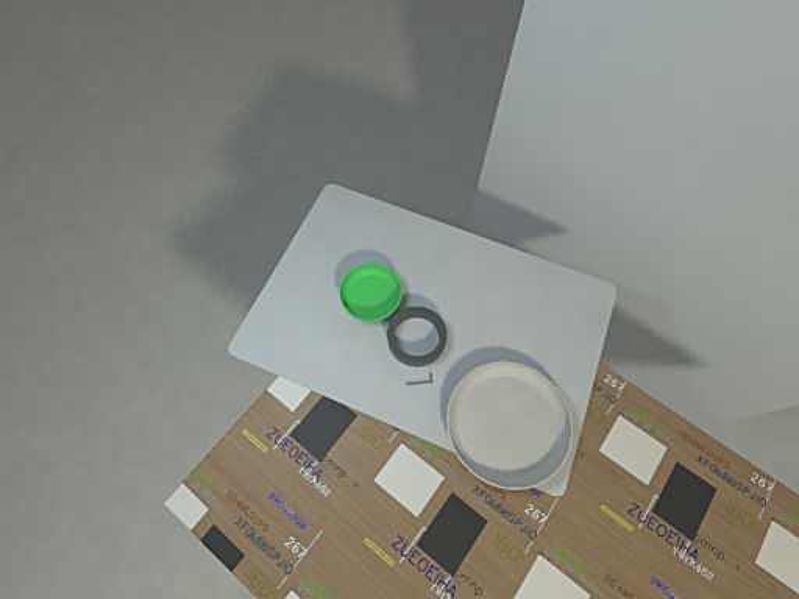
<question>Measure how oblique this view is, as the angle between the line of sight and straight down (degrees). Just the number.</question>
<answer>24</answer>
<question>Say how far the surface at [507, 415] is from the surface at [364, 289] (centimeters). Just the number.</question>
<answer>32</answer>
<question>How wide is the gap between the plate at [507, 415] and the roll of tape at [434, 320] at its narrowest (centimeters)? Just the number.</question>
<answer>5</answer>
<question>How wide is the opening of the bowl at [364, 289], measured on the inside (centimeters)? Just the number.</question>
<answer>10</answer>
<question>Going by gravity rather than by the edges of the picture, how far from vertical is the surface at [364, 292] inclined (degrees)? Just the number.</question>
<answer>90</answer>
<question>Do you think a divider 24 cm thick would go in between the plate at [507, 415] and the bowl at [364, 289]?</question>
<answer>no</answer>
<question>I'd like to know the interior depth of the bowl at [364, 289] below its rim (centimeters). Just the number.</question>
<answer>2</answer>
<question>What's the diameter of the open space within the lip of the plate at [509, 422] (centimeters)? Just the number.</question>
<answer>19</answer>
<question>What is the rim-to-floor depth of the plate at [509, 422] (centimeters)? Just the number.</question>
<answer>2</answer>
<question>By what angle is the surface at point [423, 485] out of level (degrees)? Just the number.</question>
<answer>0</answer>
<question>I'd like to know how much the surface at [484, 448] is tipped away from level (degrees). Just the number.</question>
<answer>0</answer>
